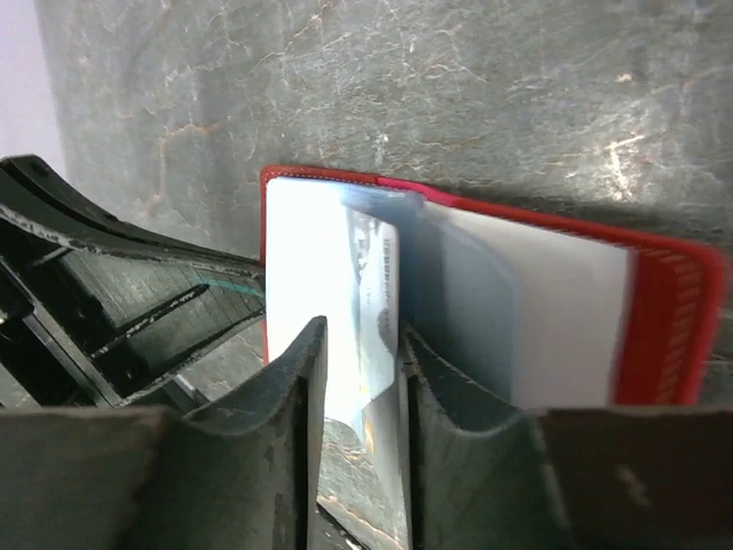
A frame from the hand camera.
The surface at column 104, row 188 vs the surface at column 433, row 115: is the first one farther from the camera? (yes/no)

yes

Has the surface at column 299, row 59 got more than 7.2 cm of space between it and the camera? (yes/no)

yes

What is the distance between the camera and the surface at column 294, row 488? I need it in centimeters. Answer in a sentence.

The distance between the lens and the surface at column 294, row 488 is 7.8 cm.

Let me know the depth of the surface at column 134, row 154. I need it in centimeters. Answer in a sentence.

Measured from the camera, the surface at column 134, row 154 is 31.5 cm away.

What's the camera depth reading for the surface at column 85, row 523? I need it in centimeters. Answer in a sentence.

The camera depth at the surface at column 85, row 523 is 3.0 cm.

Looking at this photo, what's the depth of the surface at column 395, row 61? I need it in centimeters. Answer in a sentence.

The depth of the surface at column 395, row 61 is 13.6 cm.

